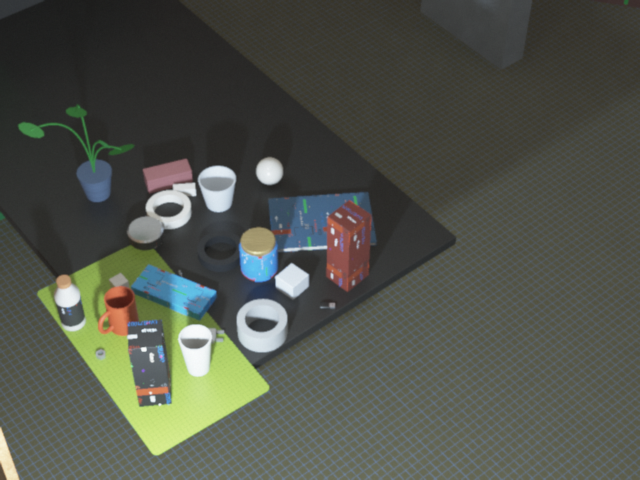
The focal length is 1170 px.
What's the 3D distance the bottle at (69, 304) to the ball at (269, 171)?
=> Roughly 0.62 m
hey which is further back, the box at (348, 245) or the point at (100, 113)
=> The point at (100, 113)
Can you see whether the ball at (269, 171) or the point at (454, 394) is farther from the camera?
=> The point at (454, 394)
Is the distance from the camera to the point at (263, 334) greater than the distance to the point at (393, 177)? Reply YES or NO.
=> NO
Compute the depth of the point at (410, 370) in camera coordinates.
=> Roughly 3.40 m
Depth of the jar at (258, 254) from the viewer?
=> Roughly 2.63 m
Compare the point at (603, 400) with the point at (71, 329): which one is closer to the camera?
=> The point at (71, 329)
